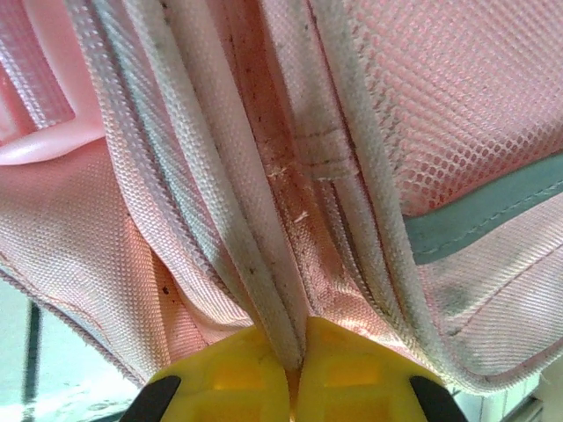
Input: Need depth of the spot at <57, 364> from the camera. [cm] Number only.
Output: 13.6
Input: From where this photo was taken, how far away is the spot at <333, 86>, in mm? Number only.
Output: 70
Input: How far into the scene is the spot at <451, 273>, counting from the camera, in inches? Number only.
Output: 3.9
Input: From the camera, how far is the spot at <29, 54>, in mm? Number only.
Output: 85
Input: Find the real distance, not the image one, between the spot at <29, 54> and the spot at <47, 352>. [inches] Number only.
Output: 4.3
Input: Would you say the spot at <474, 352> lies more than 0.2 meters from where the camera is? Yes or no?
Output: no
